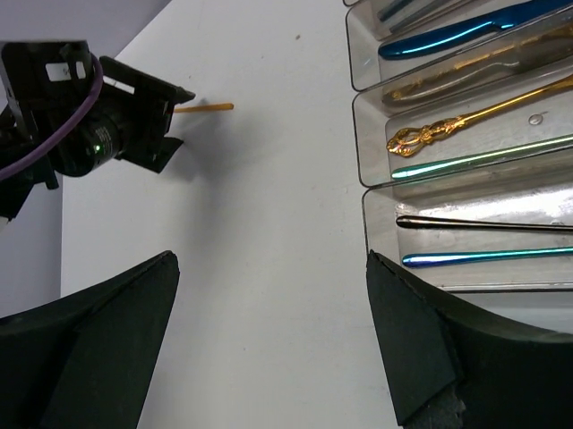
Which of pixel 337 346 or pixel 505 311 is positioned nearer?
pixel 505 311

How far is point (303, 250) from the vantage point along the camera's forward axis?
0.371 metres

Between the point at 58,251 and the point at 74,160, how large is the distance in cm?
62.5

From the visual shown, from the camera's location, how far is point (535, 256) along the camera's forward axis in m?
0.242

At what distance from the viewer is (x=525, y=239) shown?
247 mm

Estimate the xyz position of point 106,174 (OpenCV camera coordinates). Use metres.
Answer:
(-0.354, -0.089, 0.686)

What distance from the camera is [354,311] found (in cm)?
32.6

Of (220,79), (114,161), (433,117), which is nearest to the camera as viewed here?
(433,117)

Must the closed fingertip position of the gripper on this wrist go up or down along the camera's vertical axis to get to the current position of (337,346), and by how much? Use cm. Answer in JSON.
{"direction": "down", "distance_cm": 10.4}

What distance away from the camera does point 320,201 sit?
1.190ft

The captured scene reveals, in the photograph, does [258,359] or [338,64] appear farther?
[258,359]

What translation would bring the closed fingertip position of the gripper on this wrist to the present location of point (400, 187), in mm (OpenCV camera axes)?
(103, -44, 149)

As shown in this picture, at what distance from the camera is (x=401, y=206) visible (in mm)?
307

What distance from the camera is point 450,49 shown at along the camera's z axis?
0.974 feet

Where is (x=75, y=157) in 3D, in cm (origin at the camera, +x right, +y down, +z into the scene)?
(-20.0, -5.9, 32.9)

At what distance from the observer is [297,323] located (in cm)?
36.6

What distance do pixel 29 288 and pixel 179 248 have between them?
20.09 inches

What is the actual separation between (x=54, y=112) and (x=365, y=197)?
0.931 feet

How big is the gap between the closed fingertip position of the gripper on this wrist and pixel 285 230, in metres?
0.239

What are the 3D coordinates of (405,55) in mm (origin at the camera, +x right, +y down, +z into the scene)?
(108, -150, 318)

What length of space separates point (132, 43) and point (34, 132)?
46.7 cm

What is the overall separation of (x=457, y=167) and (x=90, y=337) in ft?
0.919

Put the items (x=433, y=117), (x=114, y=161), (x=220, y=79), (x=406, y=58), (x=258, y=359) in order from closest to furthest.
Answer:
1. (x=433, y=117)
2. (x=406, y=58)
3. (x=258, y=359)
4. (x=220, y=79)
5. (x=114, y=161)

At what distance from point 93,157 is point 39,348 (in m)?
0.315

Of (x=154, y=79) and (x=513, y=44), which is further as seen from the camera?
(x=154, y=79)

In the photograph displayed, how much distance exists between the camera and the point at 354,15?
299mm

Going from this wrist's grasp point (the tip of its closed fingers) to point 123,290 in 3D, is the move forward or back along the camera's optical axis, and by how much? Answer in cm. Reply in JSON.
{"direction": "back", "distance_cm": 5.1}
